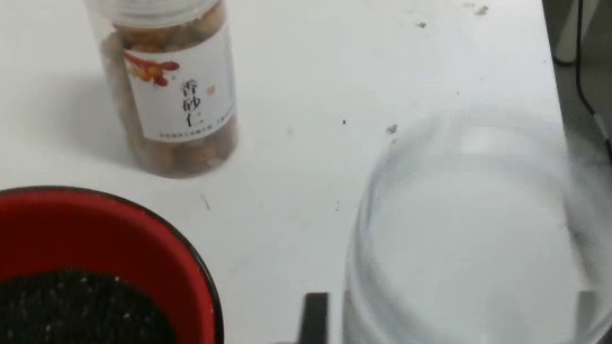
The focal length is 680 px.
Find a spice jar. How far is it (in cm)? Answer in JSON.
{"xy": [160, 24], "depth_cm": 29.4}
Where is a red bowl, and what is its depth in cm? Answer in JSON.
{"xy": [43, 229], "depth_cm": 30.4}
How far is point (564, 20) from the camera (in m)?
1.321
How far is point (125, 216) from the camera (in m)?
0.293
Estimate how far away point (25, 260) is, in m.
0.311
